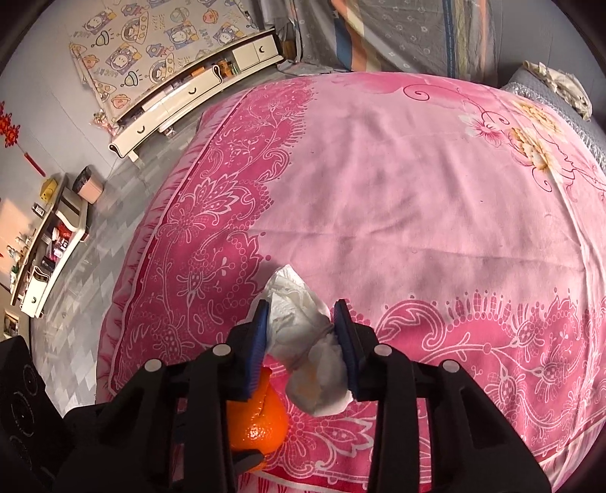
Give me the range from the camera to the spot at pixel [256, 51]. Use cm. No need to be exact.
169
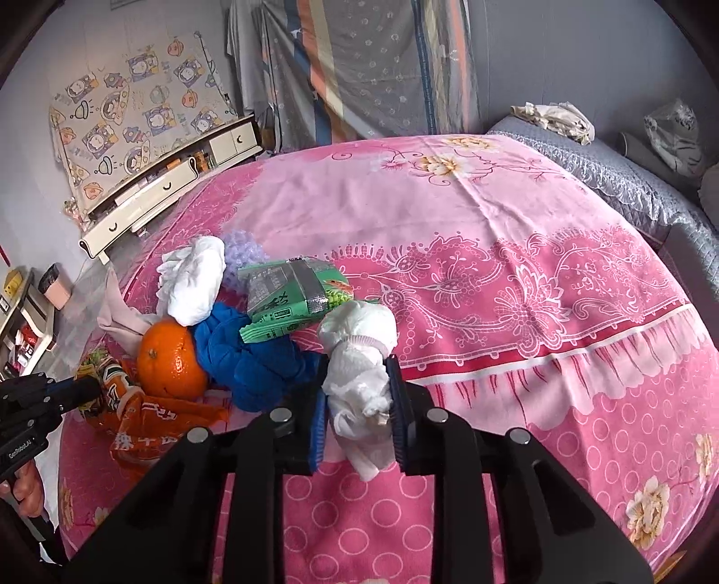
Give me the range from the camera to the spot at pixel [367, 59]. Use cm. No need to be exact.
130
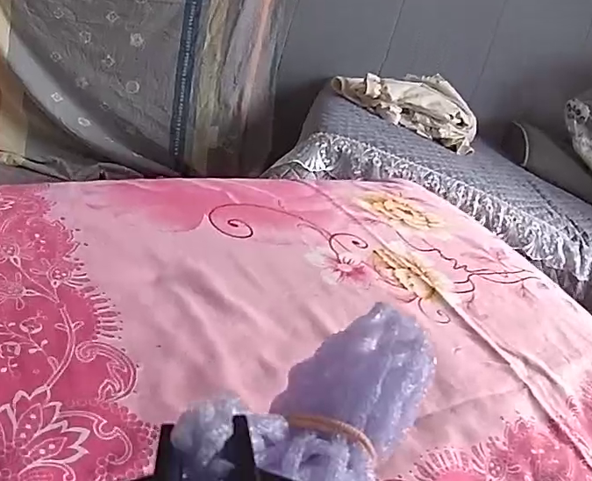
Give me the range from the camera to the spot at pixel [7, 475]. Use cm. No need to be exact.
20
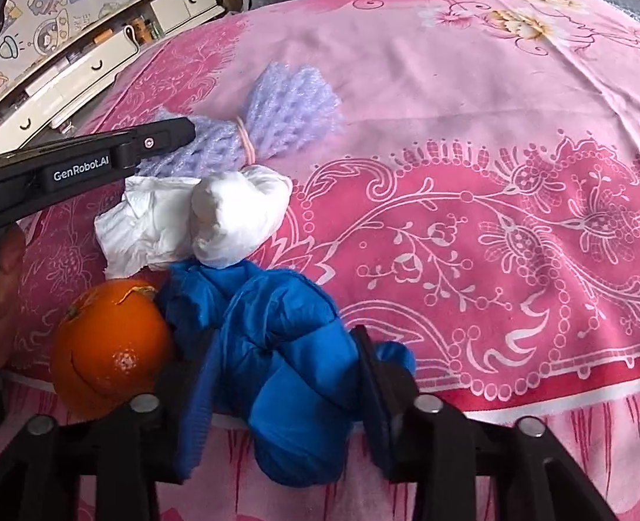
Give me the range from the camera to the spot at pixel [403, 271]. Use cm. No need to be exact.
14
